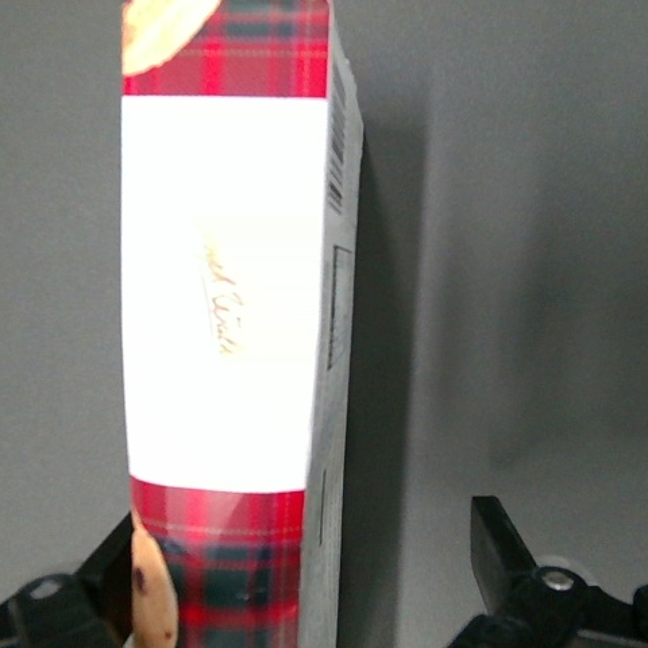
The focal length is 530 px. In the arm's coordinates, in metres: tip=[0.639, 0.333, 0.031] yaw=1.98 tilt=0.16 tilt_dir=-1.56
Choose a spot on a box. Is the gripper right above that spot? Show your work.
Box: at (243, 122)
Spot straight below the gripper: (314, 498)
Error right in the image: about 0.003 m
Error up in the image: about 0.096 m
Image right, in the arm's axes = (cos(yaw), sin(yaw)) = (cos(1.98), sin(1.98)) = (-0.398, 0.917)
Image up, in the arm's axes = (-sin(yaw), cos(yaw)) = (-0.917, -0.398)
Move = error right * image right + error up * image up = 0.003 * (-0.398, 0.917) + 0.096 * (-0.917, -0.398) = (-0.089, -0.035) m
New position = tip + move = (0.639, 0.333) + (-0.089, -0.035) = (0.550, 0.298) m
Distance to move = sqrt((-0.089)^2 + (-0.035)^2) = 0.096 m
Lined up (within 0.02 m)? 0.096 >= 0.02, so no
